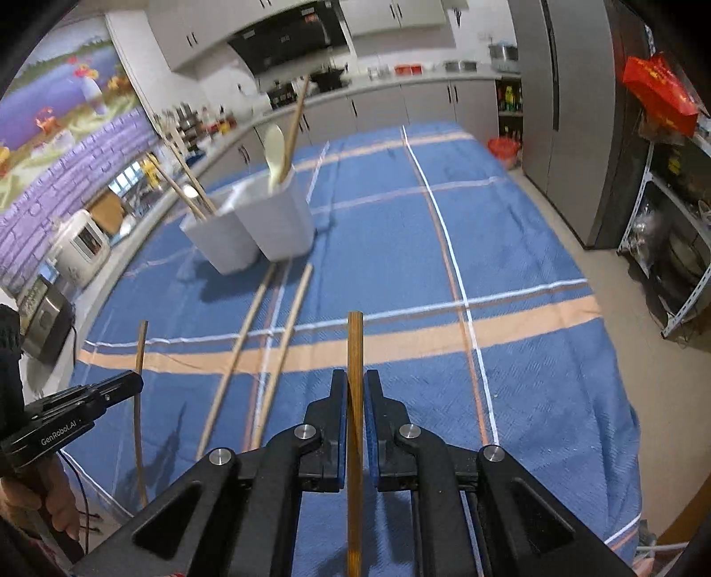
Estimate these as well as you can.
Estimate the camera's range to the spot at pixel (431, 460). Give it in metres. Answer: It's roughly 0.064 m from the lens.
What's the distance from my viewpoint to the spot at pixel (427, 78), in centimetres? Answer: Looks like 143.3 cm.
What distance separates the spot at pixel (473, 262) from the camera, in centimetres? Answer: Roughly 24.5 cm.
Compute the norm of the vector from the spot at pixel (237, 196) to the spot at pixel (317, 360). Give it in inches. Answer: About 8.3 in.
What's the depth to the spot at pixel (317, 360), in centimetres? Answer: The spot at pixel (317, 360) sits about 22.9 cm away.
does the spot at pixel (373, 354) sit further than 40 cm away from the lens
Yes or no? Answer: No.
